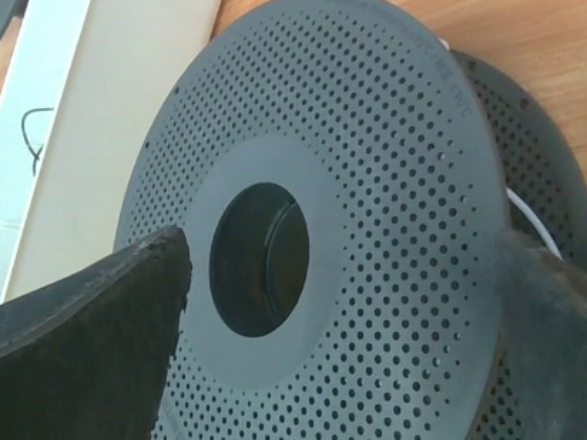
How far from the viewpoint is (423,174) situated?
16.7 centimetres

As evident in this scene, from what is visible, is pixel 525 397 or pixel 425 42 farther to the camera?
pixel 425 42

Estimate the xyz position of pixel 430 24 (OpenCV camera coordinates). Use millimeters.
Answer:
(61, -86, 259)

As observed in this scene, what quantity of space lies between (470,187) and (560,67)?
0.088 metres

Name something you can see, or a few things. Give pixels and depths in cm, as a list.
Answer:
- perforated flange [336, 259]: 18.7 cm

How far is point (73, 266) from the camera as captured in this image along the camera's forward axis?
370 mm

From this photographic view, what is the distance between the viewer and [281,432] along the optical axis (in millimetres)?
195

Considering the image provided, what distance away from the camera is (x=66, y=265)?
0.367 metres

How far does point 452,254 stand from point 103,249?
0.878ft

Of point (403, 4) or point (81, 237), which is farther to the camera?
point (81, 237)

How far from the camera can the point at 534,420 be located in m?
0.113

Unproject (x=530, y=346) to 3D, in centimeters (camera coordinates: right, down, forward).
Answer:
(4.5, 2.4, 11.5)

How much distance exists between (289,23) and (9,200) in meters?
0.292

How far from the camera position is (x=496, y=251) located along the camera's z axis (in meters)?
0.142

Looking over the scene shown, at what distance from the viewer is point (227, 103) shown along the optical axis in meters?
0.237

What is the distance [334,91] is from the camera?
197mm

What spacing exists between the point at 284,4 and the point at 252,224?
8.2 centimetres

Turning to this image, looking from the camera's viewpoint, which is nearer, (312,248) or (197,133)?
(312,248)
